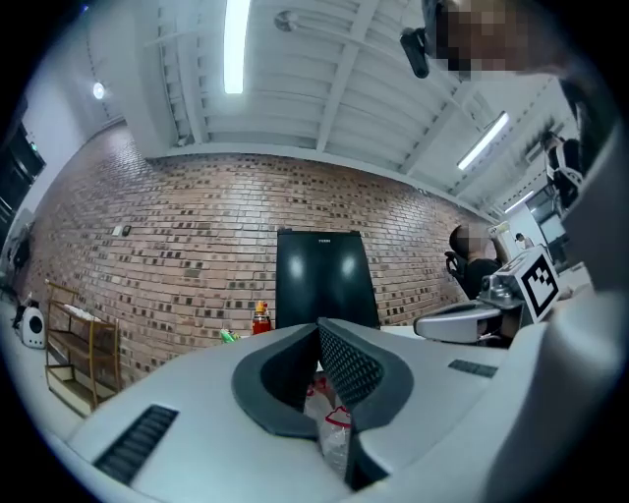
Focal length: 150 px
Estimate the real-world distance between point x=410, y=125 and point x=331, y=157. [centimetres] 123.7 centimetres
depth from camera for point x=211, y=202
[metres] 1.045 metres
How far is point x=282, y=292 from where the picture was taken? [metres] 0.540 metres
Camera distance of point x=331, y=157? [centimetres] 167.7 centimetres
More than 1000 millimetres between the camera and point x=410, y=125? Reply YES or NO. YES
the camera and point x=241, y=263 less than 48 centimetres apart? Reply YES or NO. NO
